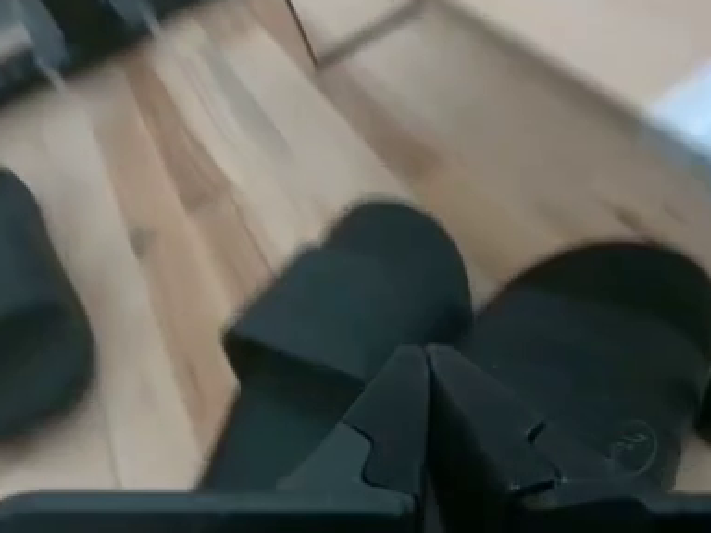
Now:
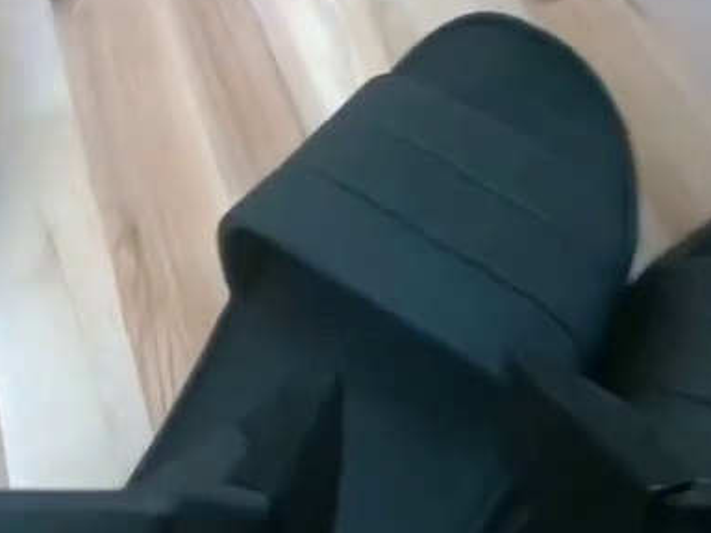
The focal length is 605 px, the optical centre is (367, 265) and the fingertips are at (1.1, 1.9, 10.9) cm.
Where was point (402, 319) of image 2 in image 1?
[332, 369]
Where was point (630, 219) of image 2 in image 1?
[465, 284]
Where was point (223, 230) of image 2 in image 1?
[227, 341]
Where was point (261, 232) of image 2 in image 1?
[247, 336]
